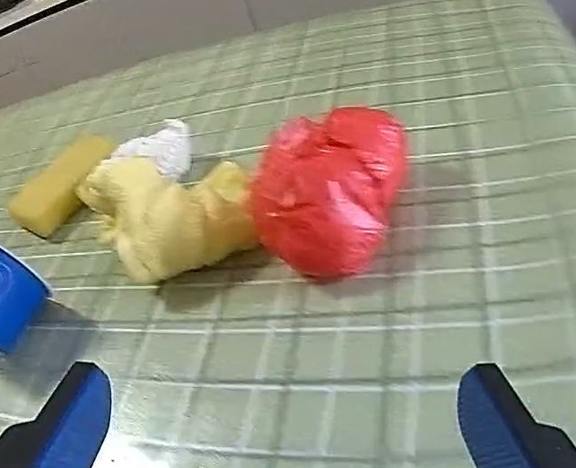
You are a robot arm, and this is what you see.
(1) Could you check which is nearer to the camera, the surface at column 210, row 426 or the surface at column 44, row 434?
Solution: The surface at column 44, row 434
(2) Could you check which is nearer to the camera, the surface at column 452, row 332 or the surface at column 545, row 108?
Solution: The surface at column 452, row 332
(3) Let me know the depth of the surface at column 413, row 181.
Solution: Approx. 0.323 m
(4) I'd like to know the distance between the surface at column 452, row 332 and the surface at column 104, row 306.
Solution: Approx. 0.202 m
(5) depth of the surface at column 499, row 194
Solution: Approx. 0.294 m
(6) Estimate how far the surface at column 499, row 194 lies from the surface at column 545, row 108 in the physical scene.
Solution: Approx. 0.093 m
(7) Checking: how far is the surface at column 104, row 306 from my camera right now?
Solution: Approx. 0.321 m
(8) Please give distance of the surface at column 413, row 181 from the surface at column 44, row 434.
Solution: Approx. 0.271 m
